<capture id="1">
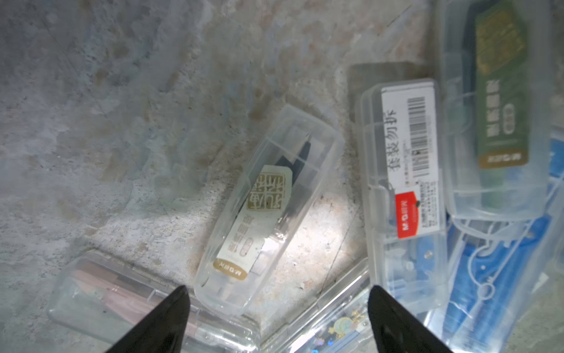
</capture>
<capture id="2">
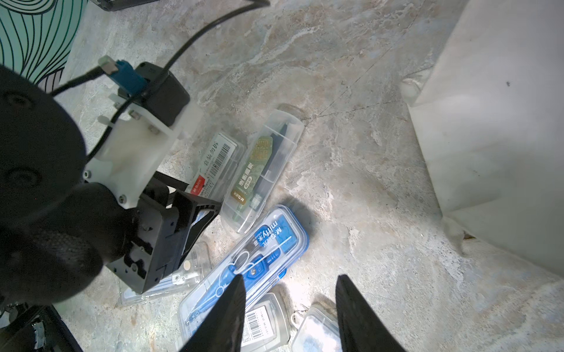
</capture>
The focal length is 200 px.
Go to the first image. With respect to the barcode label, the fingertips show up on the left side of the frame.
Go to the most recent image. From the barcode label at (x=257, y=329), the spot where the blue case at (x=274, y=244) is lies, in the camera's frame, 0.7 inches to the right, 3.0 inches up and 0.1 inches back.
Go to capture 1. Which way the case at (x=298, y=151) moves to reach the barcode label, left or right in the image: right.
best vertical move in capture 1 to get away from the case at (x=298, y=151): down
